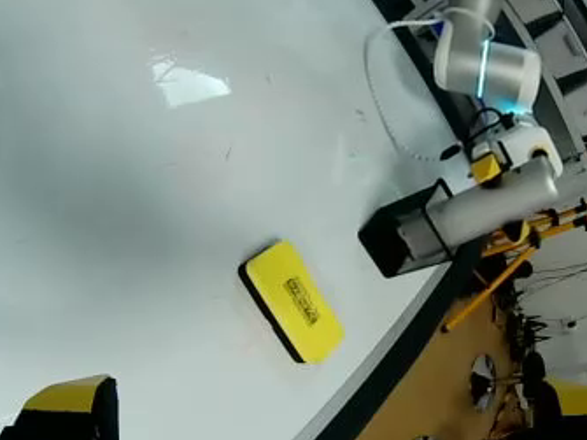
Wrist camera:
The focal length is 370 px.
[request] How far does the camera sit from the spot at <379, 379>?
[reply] 37.9 cm
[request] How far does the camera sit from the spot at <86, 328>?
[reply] 22.8 cm
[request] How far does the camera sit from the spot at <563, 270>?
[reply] 210.6 cm
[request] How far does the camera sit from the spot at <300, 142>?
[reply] 42.1 cm
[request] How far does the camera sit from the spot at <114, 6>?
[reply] 31.8 cm
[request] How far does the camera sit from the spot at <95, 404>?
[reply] 6.9 cm
